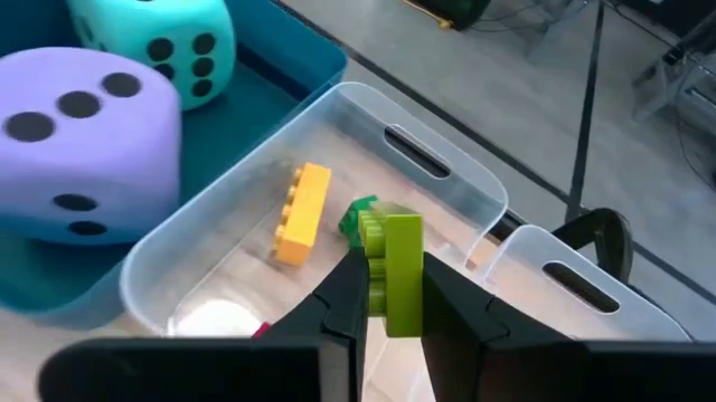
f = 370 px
Q1. In a depth image where larger numbers mean farther from the camera, which would have the smaller value, the lime green brick at (394, 271) or the purple die at (77, 141)?
A) the purple die
B) the lime green brick
A1. B

Q2. Would panning the wrist camera slightly left bring the purple die at (77, 141) nearer the image centre?
A) no
B) yes
A2. B

Q3. If this photo were mirrored horizontally, would the lime green brick at (394, 271) appear to the right or left of the purple die at (77, 141)?
A) right
B) left
A3. B

